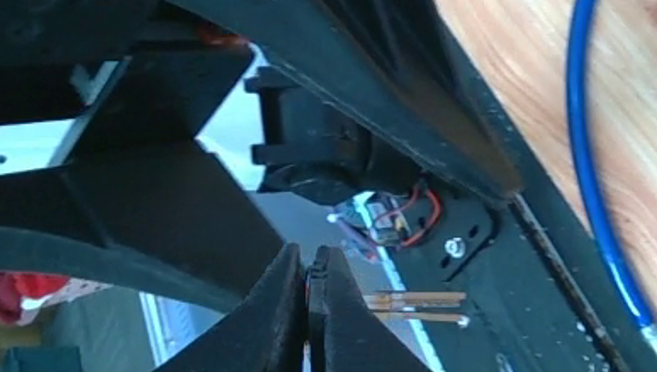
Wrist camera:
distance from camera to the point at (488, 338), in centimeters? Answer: 49.6
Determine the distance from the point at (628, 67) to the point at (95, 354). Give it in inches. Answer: 148.0
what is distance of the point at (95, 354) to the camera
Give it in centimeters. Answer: 379.7
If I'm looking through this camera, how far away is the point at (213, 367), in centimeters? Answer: 8.5
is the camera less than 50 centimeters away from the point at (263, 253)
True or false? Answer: true
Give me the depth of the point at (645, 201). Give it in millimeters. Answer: 407
